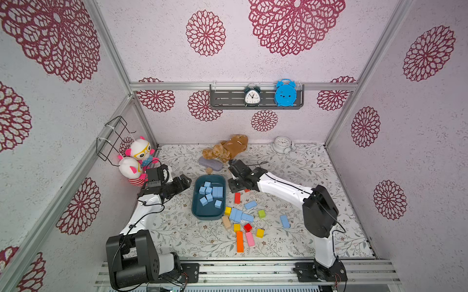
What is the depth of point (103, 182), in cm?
79.2
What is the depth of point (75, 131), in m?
0.644
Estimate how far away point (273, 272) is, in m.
0.771
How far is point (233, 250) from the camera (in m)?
0.813
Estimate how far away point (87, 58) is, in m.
0.695
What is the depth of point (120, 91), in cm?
91.2
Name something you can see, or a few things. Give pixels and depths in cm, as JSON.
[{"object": "red cube", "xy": [247, 227], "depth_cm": 85.7}, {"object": "tan wooden block", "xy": [226, 219], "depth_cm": 88.4}, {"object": "purple oval pad", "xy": [217, 165], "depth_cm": 109.1}, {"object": "yellow cube", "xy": [260, 232], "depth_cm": 84.9}, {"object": "yellow cube", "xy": [237, 227], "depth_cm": 85.6}, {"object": "blue alarm clock", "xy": [286, 91], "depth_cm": 91.7}]
